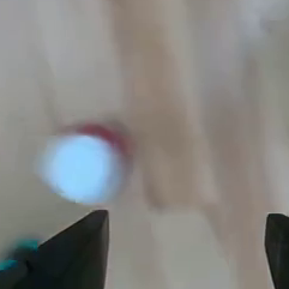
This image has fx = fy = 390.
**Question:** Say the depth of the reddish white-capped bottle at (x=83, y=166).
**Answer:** 151 millimetres

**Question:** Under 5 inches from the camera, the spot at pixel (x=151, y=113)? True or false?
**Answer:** False

